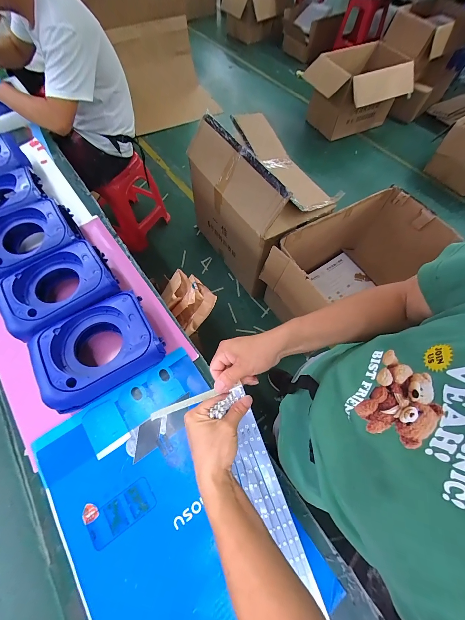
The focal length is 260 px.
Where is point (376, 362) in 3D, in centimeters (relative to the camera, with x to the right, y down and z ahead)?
(17.2, 6.2, 30.6)

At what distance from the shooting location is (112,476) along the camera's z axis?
480 millimetres

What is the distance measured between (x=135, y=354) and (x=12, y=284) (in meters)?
0.304

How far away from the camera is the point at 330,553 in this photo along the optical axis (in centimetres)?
43.5

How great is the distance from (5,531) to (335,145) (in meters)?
2.570

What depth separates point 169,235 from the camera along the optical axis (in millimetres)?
1585

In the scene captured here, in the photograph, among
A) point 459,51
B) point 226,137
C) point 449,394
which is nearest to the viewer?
point 449,394

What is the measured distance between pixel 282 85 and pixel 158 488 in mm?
2846

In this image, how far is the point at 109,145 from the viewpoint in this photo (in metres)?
1.092

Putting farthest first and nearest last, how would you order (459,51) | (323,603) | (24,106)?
(459,51) → (24,106) → (323,603)

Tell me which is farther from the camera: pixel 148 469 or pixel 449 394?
pixel 148 469

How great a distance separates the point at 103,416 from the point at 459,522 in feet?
1.799

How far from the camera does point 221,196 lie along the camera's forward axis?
1137 millimetres

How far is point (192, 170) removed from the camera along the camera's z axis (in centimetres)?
129.4

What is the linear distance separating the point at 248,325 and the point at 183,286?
1.652ft

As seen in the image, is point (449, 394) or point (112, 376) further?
point (112, 376)

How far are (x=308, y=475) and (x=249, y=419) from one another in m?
0.119

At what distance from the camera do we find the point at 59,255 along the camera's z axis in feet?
1.939

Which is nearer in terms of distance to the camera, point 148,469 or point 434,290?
point 434,290

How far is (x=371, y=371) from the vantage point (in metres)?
0.307

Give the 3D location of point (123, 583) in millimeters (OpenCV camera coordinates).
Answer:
(-175, 438, 412)

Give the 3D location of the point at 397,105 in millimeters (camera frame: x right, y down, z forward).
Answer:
(1055, -1307, 1644)

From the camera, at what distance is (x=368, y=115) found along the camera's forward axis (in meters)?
1.744
